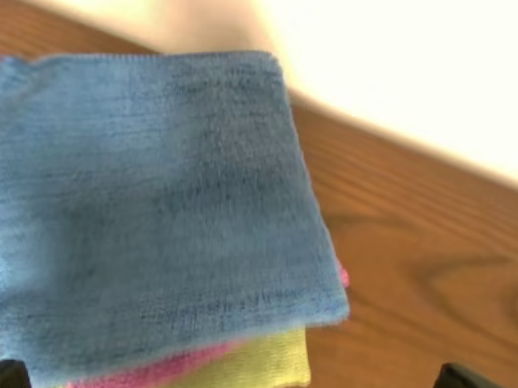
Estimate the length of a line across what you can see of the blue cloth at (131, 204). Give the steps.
True span ~ 13.7 cm
Edges: (98, 56), (166, 354)
Span in the image = sqrt((166 - 98)**2 + (354 - 56)**2) = 306 px
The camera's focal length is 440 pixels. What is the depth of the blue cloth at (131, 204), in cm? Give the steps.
Depth = focal length * true span / span in the image = 440 * 13.7 / 306 = 19.7 cm
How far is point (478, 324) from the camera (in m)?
0.35
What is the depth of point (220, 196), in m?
0.20
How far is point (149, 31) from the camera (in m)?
0.31
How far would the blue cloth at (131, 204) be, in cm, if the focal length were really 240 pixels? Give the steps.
Depth = focal length * true span / span in the image = 240 * 13.7 / 306 = 10.7 cm
